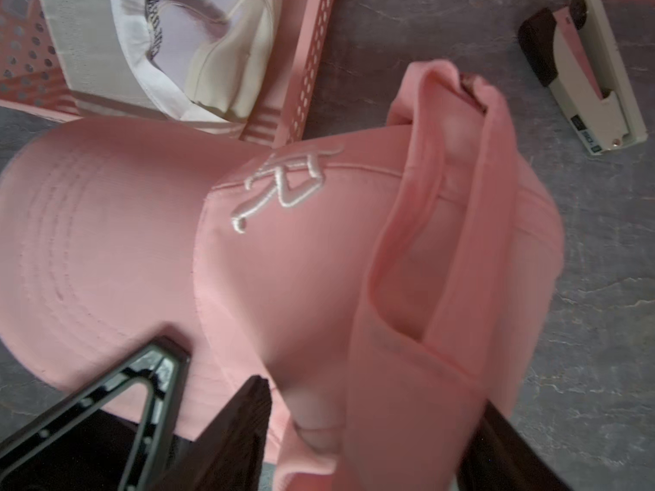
For a straight-on approach to the stapler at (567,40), shift the end effector 205 mm right and 113 mm up.
In the gripper's forward direction, the gap from the tips to the stapler measures 266 mm.
